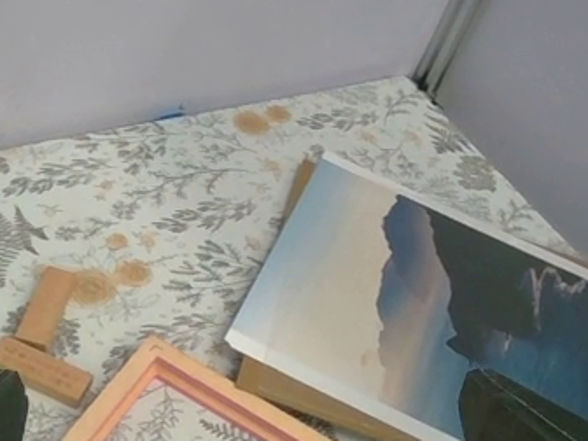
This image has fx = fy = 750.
- depth from camera for the spot at (482, 392)
Tell me briefly.
- Looks like 0.137 m.
- How much extra distance from the camera does the spot at (394, 135) have compared with the spot at (189, 298)? Tell me briefly.
- 0.247 m.
- What's the camera's distance to the spot at (233, 58)? Answer in a sentence.
- It's about 0.799 m away.
- Guess how far the spot at (158, 231) is from the lens. Tell me briefly.
- 0.678 m from the camera.
